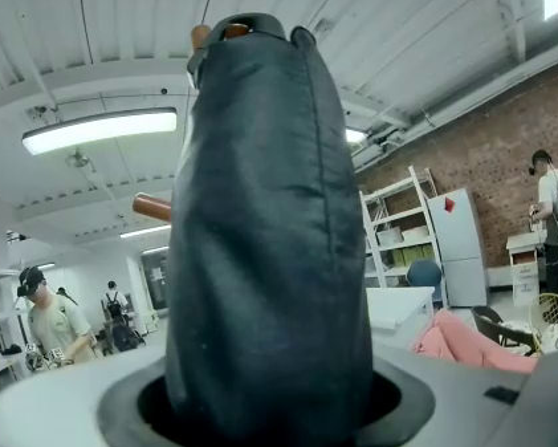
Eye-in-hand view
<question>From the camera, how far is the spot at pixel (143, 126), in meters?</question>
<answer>1.17m</answer>
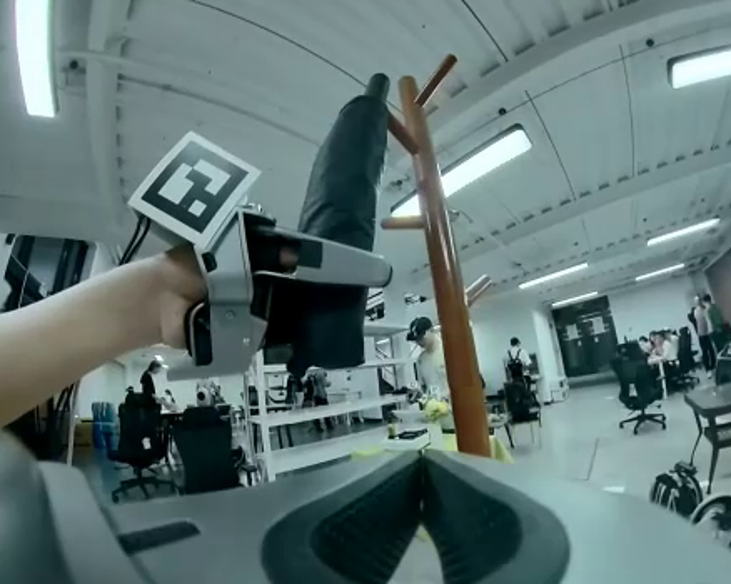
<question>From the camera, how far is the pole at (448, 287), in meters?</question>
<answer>0.24m</answer>
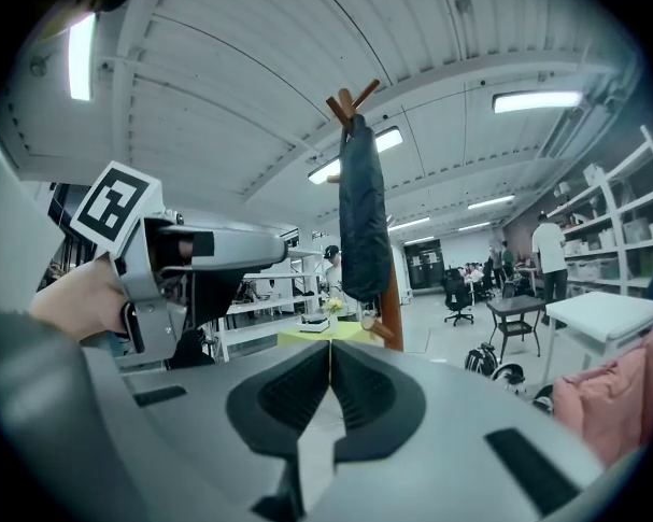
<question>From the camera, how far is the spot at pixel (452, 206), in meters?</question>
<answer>3.42m</answer>
